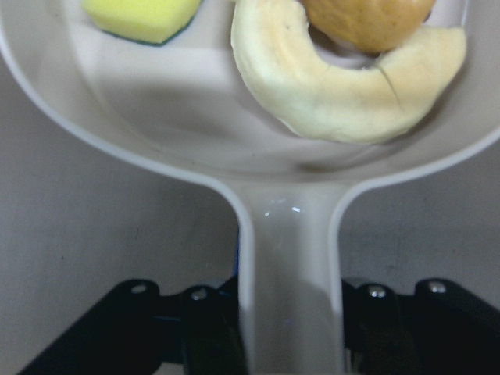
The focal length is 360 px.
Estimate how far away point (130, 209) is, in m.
0.21
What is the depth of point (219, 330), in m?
0.09
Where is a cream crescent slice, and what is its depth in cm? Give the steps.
Position in the image: (326, 101)
Opposite edges: (234, 58), (442, 92)
Apparent span = sqrt((442 - 234)**2 + (92 - 58)**2) = 211 px
True span ~ 9.3 cm
Distance = focal length * true span / apparent span = 360 * 9.3 / 211 = 15.9 cm
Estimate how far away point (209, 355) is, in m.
0.08
